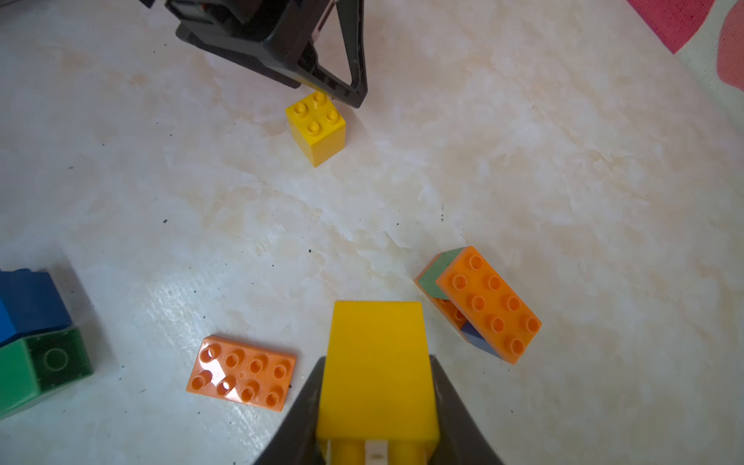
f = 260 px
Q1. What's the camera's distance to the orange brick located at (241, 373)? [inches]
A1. 6.9

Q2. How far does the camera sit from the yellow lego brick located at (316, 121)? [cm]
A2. 19.0

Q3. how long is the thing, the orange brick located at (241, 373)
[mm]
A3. 63

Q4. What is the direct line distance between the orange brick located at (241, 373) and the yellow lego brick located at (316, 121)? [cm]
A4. 17.2

